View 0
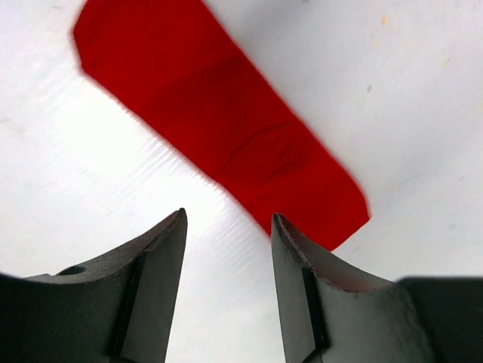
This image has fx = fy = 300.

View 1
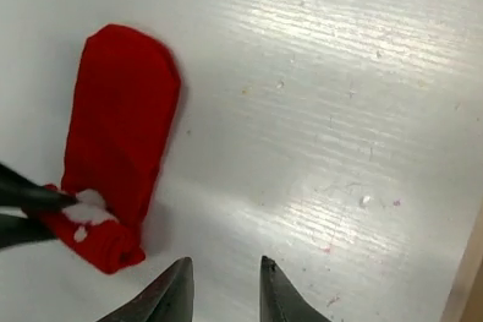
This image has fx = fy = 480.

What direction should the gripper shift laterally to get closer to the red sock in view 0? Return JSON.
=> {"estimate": "left"}
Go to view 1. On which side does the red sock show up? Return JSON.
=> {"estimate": "left"}
